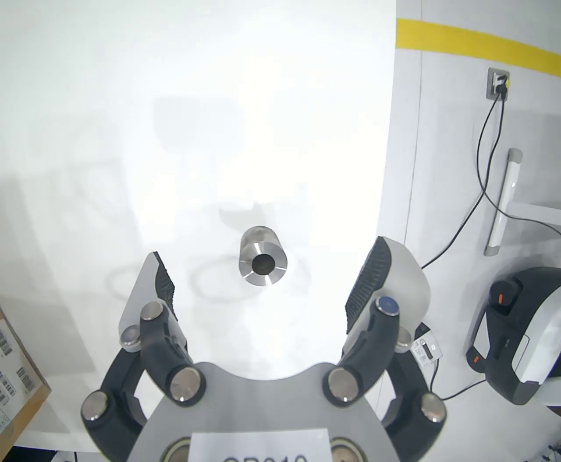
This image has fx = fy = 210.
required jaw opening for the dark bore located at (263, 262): 1.7cm
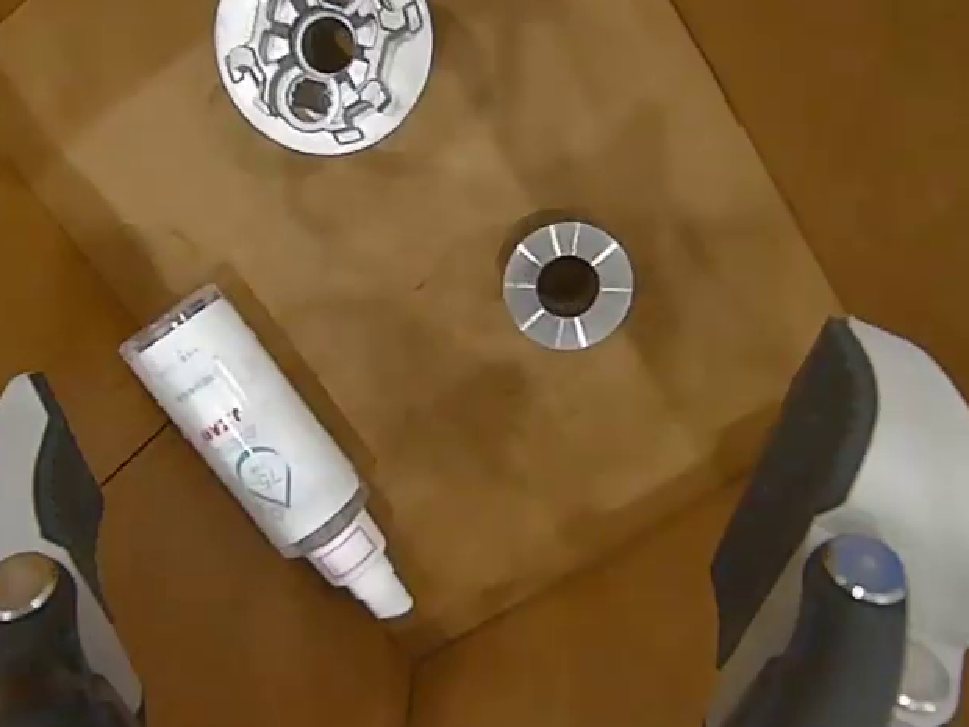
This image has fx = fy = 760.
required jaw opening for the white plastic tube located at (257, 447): 3.7cm
